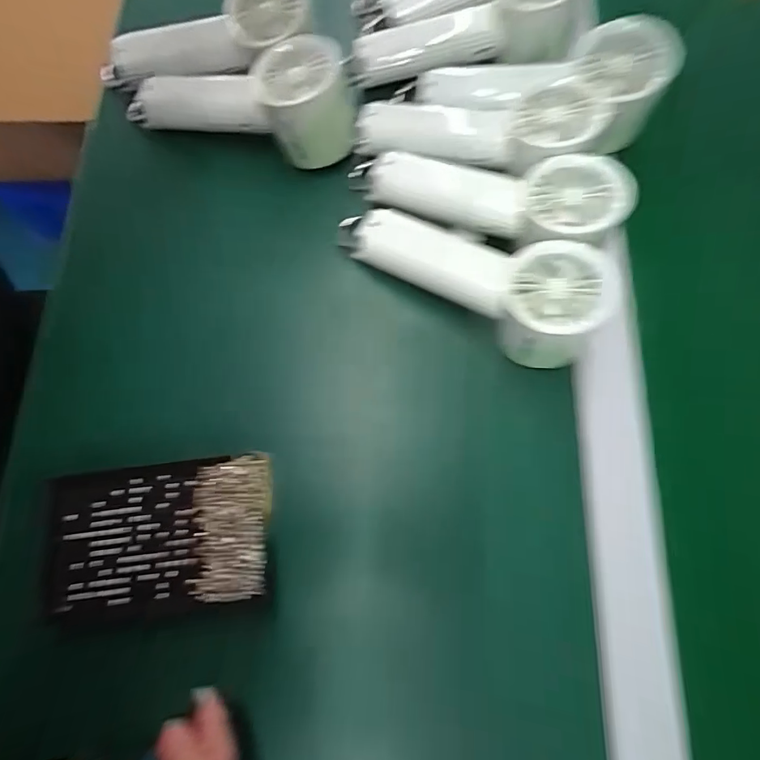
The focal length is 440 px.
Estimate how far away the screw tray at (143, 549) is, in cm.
27.7
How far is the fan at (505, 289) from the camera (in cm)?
29.9
